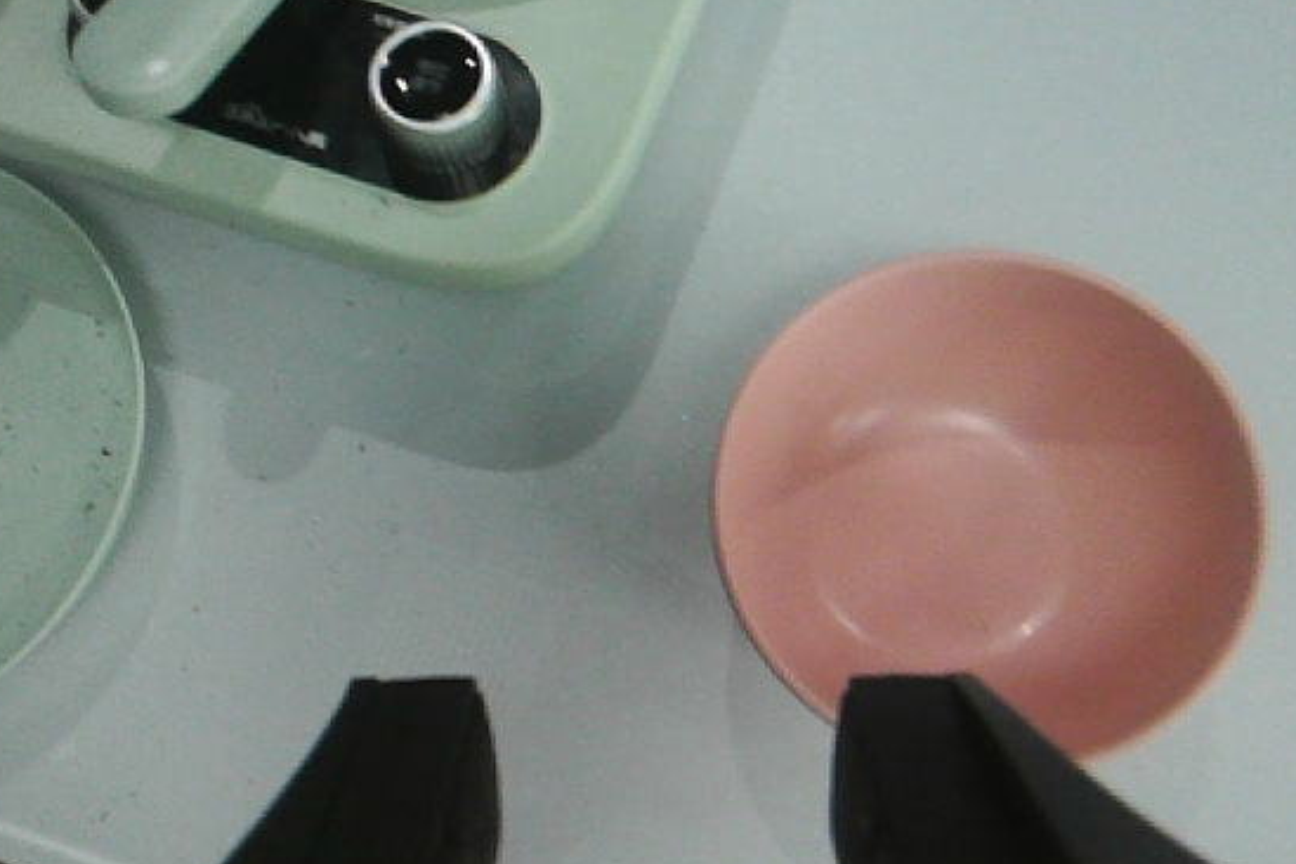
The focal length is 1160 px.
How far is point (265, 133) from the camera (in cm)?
31.6
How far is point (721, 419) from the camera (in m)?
0.358
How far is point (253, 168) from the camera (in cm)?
31.4
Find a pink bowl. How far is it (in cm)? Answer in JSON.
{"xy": [987, 473], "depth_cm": 33.4}
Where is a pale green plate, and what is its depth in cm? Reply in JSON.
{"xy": [17, 397], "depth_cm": 35.8}
